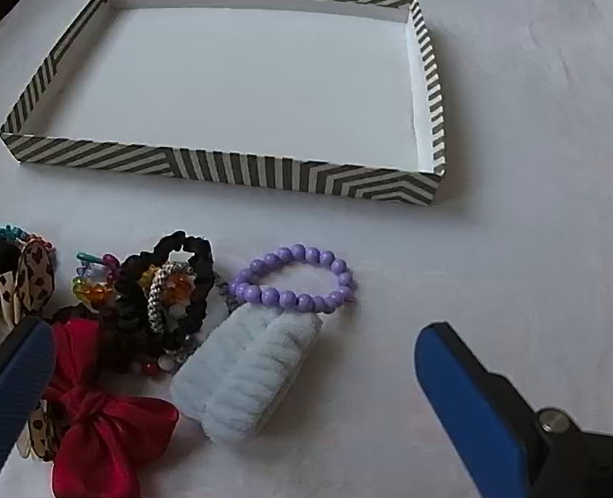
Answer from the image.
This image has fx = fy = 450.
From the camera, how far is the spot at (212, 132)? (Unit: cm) approx. 32.5 cm
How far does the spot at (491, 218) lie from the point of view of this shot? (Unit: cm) approx. 30.0 cm
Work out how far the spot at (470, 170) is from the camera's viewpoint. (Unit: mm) approx. 319 mm
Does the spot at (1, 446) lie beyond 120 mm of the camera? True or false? false
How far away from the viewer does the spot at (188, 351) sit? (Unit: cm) approx. 23.9 cm
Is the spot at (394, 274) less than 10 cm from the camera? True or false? false
